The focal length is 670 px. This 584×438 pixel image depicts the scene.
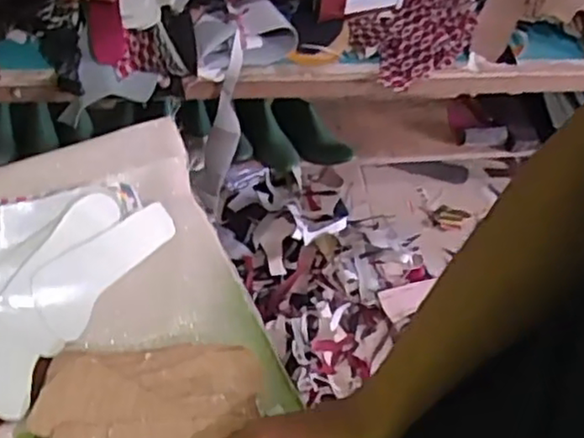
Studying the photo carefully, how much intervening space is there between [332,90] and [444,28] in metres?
0.187

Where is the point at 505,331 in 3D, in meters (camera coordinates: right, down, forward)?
(0.138, 0.075, 0.476)

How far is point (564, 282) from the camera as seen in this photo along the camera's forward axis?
460 millimetres

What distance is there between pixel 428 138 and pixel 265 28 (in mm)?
648

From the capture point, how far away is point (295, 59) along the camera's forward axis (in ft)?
3.382

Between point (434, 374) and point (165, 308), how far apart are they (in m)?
0.267

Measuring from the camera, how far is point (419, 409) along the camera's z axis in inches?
19.29

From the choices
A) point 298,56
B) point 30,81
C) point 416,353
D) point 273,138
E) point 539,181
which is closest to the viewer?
point 539,181

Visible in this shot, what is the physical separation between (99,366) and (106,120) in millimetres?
798

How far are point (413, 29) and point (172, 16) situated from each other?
1.221 feet

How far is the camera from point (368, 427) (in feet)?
1.620

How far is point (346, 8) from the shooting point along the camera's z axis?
1.053m

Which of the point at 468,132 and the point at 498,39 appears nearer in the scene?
the point at 498,39

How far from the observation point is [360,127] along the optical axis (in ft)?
4.998

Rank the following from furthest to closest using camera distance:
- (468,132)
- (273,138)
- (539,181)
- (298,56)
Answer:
1. (468,132)
2. (273,138)
3. (298,56)
4. (539,181)

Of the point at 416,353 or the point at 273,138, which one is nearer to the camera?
the point at 416,353

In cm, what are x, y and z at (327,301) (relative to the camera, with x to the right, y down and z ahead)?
(7.3, 18.5, 153.6)

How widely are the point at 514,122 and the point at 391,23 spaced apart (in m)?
0.569

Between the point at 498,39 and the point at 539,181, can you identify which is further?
the point at 498,39

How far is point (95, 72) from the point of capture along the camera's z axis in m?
0.921

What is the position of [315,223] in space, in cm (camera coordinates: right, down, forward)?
(4.9, 1.1, 161.1)

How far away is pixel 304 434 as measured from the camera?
49.9 centimetres

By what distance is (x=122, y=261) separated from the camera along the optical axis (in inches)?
25.30
